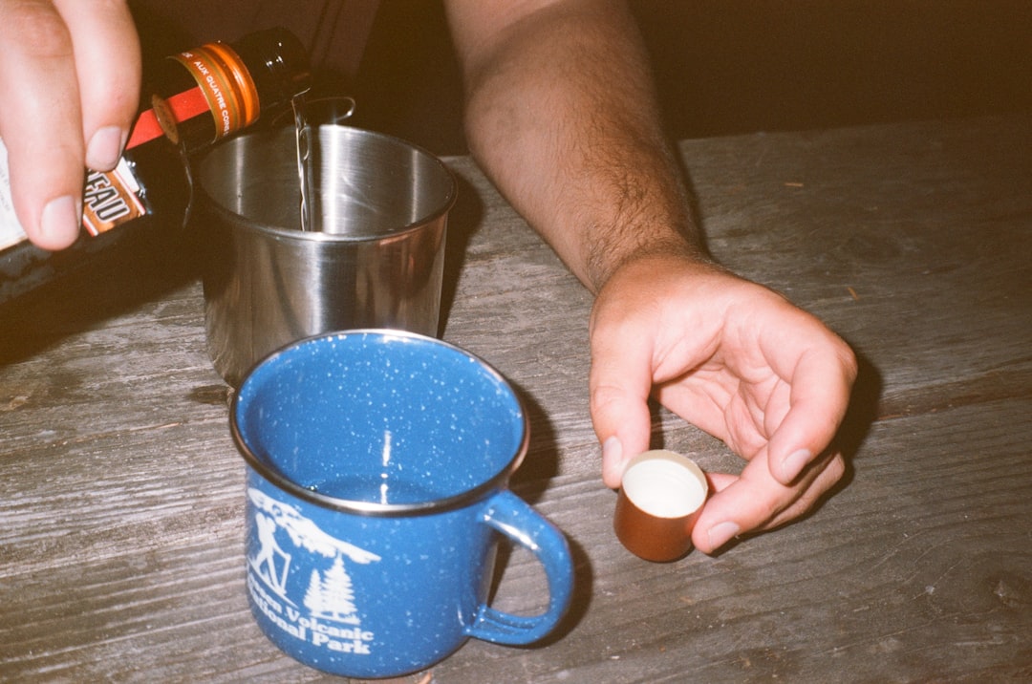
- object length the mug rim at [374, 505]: 3.3 inches
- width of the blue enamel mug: 3.5 inches
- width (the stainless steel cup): 3.9 inches
